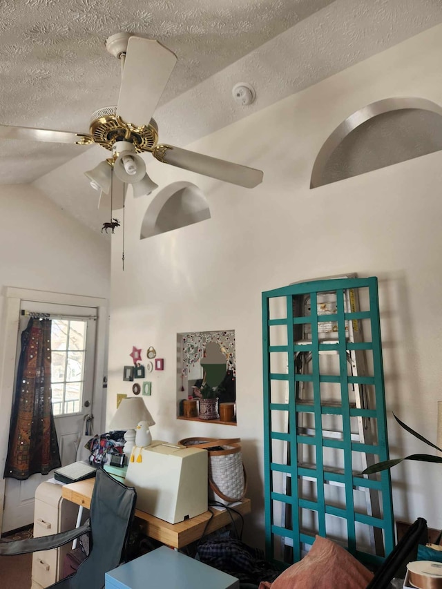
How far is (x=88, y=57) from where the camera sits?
6.64ft

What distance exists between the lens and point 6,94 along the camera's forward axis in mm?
2234

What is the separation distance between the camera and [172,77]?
2.36 metres

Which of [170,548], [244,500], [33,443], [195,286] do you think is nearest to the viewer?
[170,548]

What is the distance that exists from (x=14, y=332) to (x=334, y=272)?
3069 mm

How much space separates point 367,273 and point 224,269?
39.9 inches

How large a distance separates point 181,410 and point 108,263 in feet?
7.88

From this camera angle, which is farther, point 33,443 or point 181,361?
point 33,443

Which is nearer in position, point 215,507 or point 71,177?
point 215,507

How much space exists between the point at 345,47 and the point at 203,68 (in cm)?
81

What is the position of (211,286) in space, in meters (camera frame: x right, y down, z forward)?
(-0.07, -0.06, 2.82)

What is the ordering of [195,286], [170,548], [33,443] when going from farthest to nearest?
1. [33,443]
2. [195,286]
3. [170,548]

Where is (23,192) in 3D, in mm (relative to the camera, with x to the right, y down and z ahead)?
(-2010, -1042, 3920)

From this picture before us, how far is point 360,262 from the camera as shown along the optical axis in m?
2.15

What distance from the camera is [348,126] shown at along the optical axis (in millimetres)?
2322

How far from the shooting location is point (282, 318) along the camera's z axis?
2.33 metres

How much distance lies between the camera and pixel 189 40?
2020 mm

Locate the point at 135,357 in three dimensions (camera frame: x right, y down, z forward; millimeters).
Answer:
(-711, 524, 3203)

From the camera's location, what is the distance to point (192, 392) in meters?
2.99

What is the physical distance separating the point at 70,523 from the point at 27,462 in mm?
1386

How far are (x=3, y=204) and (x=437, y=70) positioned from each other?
3694 millimetres

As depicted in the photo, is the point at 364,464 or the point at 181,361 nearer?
the point at 364,464

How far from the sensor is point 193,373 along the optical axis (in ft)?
9.86
